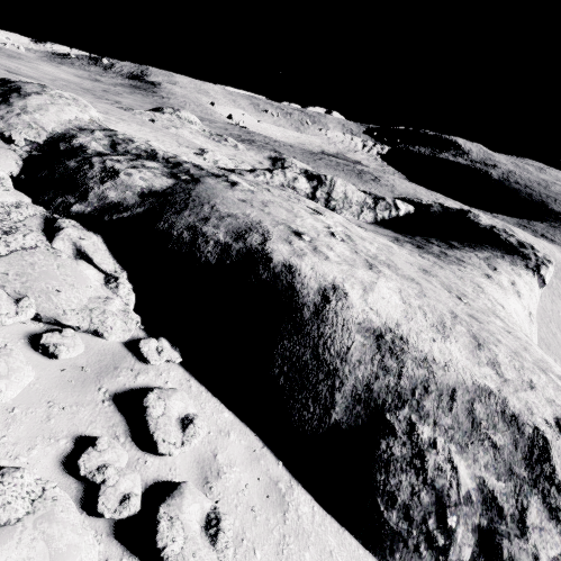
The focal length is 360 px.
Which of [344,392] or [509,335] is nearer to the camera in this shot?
[344,392]

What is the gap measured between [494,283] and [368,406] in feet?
38.1

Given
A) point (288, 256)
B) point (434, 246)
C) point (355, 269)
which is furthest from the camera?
point (434, 246)

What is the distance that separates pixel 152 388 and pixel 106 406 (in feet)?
2.29

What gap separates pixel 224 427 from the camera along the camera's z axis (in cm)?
558

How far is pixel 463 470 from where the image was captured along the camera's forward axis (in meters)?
6.14

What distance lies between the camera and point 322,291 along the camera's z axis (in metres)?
6.55

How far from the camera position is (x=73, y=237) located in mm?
6189

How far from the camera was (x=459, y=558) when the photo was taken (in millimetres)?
5697

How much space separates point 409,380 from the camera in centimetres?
639

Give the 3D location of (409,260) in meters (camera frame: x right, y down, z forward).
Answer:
(4.21, -0.70, 12.14)

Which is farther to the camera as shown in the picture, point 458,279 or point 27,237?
point 458,279

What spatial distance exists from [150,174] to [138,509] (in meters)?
6.77

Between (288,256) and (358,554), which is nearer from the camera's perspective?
(358,554)

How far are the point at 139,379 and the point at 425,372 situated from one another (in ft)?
15.5

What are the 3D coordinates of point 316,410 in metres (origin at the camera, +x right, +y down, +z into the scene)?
(0.57, 2.10, 6.02)

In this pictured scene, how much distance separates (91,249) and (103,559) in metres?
4.63

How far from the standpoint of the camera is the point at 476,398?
6614 millimetres

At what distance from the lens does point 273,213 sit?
8446mm

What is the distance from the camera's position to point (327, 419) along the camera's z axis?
237 inches

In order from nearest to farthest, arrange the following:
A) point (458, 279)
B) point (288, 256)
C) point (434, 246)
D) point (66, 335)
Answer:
point (66, 335)
point (288, 256)
point (458, 279)
point (434, 246)

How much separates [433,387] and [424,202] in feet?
75.2

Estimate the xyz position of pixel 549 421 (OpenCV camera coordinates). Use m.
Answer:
(4.75, 2.47, 6.89)
